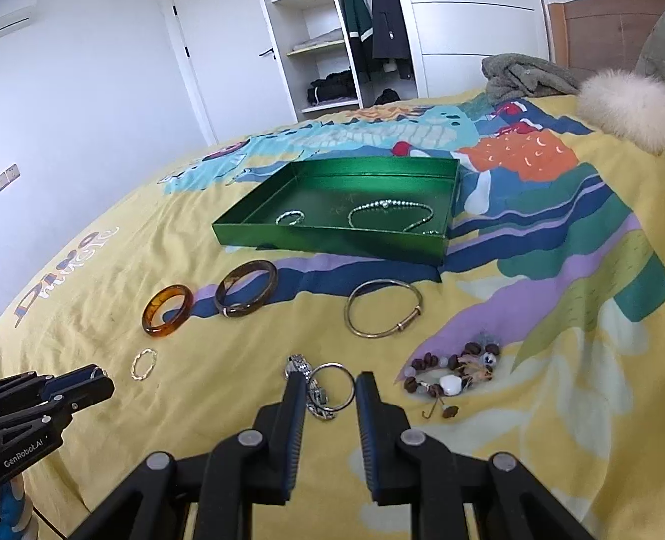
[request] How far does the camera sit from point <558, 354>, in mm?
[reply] About 165 mm.
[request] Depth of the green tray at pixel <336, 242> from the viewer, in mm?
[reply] The camera is 327 mm from the green tray at pixel <336, 242>.
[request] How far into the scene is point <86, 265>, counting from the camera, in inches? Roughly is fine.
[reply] That's 21 in.
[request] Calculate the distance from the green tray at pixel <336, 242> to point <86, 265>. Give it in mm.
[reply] Just about 604 mm.
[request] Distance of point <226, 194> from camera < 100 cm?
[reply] yep
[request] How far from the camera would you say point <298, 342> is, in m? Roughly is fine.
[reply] 0.25 m or so.
